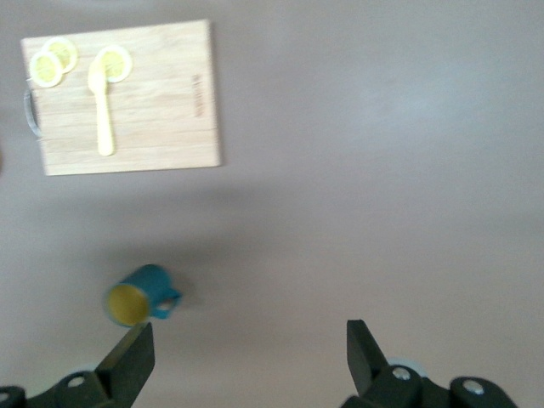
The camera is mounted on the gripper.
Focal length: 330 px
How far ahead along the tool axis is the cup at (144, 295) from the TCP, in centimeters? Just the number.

36.4

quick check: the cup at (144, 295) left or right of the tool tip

left

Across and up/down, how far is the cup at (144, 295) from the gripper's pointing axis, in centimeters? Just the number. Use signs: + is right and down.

-19.8, 13.1

